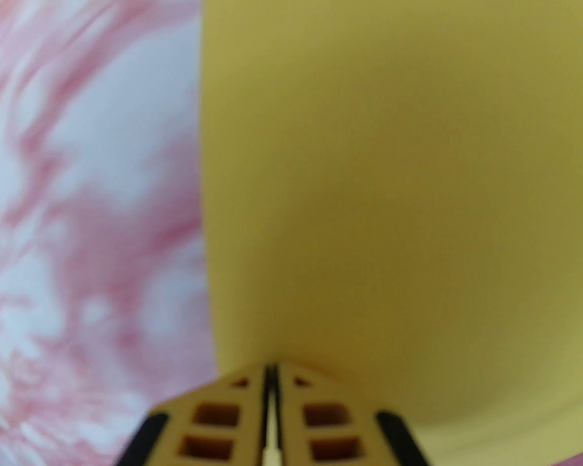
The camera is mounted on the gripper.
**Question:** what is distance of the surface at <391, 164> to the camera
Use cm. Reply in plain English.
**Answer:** 8.0 cm or so.

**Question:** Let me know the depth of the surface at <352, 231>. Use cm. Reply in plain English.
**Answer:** About 8.4 cm from the camera.

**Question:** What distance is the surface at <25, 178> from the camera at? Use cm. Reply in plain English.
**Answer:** Roughly 11.6 cm.

